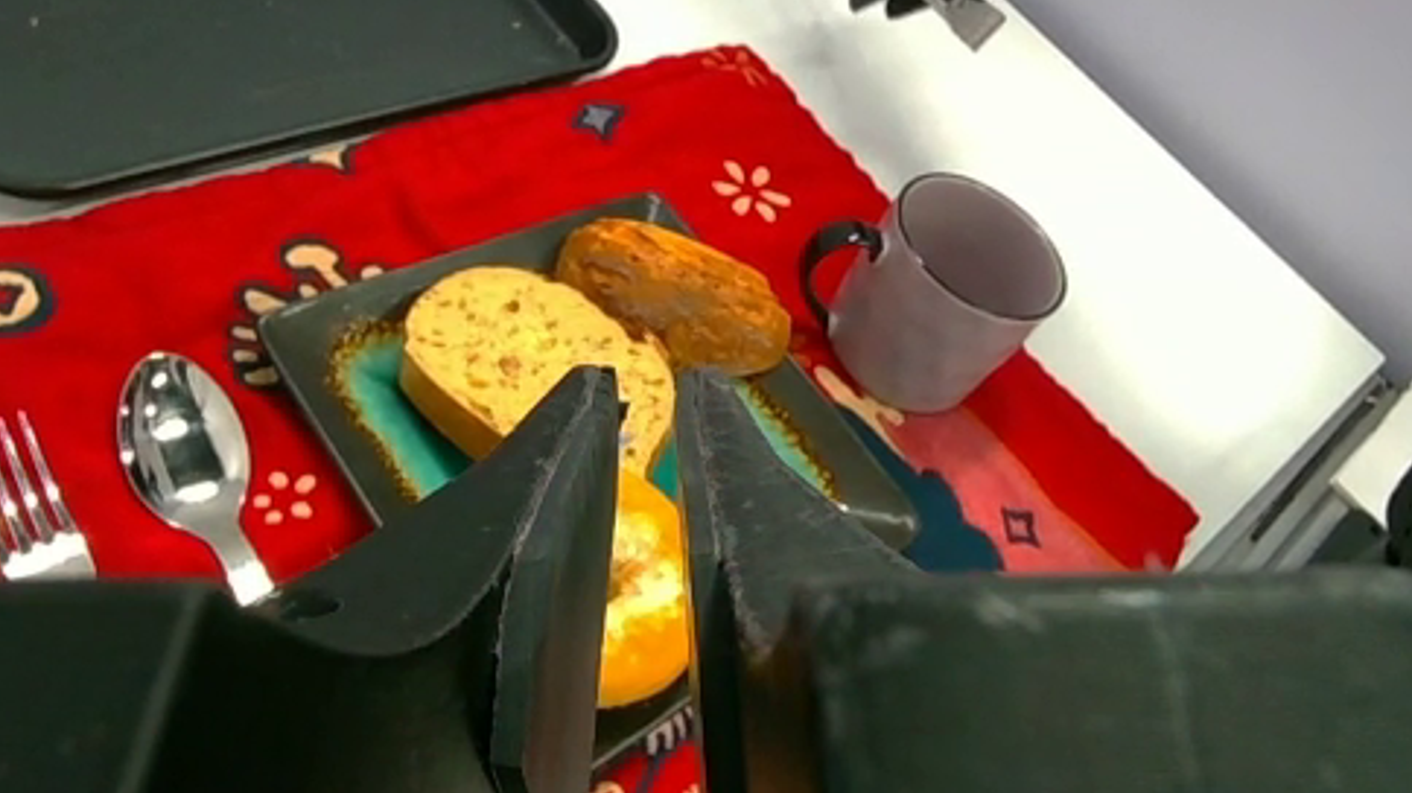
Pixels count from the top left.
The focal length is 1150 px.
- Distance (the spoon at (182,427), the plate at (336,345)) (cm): 7
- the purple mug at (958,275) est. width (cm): 11
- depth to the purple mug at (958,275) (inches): 22
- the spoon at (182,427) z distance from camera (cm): 39
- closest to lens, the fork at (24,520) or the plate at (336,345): fork
